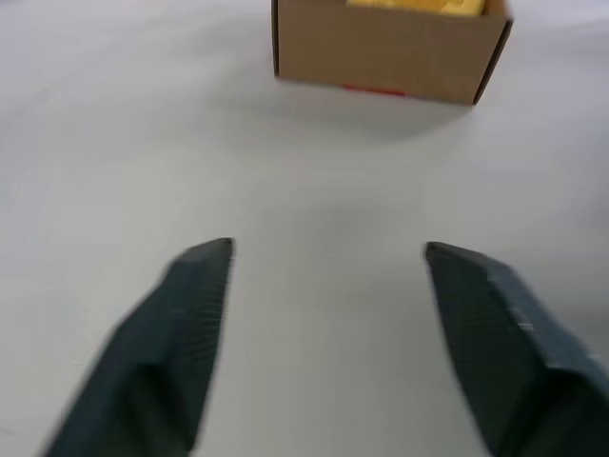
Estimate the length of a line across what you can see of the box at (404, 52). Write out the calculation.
Actual span ~ 15.1 cm
Edge pixels: (273, 52), (500, 52)
Span in pixels = 500 - 273 = 227 px
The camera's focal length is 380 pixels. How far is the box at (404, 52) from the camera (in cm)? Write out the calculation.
Depth = focal length * actual span / span in pixels = 380 * 15.1 / 227 = 25.3 cm
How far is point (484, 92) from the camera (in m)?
0.268
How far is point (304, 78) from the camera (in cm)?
28.2
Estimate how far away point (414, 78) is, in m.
0.256
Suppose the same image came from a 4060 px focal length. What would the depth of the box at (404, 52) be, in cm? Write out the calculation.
Depth = focal length * actual span / span in pixels = 4060 * 15.1 / 227 = 270.1 cm
